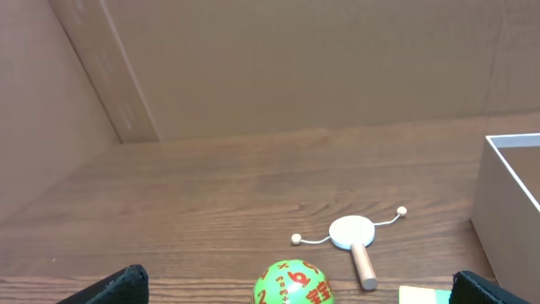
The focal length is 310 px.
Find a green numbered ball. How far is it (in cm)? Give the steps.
Pixel: (292, 302)
Edge pixels: (251, 301), (334, 301)
Size in the image = 334 − 251 = 83 px
True size ≈ 6.2 cm
Distance = focal length × true size / size in the image = 310 × 6.2 / 83 = 23.2 cm
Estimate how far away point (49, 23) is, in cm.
54.4
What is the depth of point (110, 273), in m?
0.350
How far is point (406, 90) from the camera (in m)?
0.560
